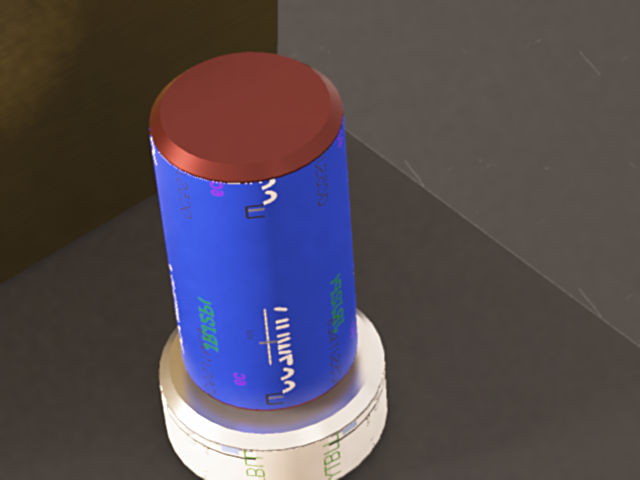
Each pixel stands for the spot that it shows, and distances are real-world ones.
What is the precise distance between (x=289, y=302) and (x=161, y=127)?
78mm

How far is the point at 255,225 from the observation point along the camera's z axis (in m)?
0.745

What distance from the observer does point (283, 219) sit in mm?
746

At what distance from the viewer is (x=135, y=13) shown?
86.7 cm

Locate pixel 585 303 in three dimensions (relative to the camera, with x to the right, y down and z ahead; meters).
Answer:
(0.260, 0.062, 2.175)

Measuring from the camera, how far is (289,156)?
733mm

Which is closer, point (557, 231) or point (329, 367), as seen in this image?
point (329, 367)

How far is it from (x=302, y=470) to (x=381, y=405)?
0.042 meters

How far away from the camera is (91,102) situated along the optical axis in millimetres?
884

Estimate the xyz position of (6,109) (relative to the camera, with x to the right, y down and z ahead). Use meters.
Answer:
(-0.120, -0.050, 0.851)

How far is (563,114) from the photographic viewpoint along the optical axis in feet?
7.798

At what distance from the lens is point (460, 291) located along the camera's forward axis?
0.903 metres

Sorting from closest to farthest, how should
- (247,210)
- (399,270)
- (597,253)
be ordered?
1. (247,210)
2. (399,270)
3. (597,253)

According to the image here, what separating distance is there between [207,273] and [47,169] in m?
0.149

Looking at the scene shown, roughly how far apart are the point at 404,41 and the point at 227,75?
5.671 feet

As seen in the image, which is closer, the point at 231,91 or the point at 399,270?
the point at 231,91

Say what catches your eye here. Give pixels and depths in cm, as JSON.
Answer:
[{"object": "can", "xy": [257, 228], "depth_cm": 74.6}]

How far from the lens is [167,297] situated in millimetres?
910
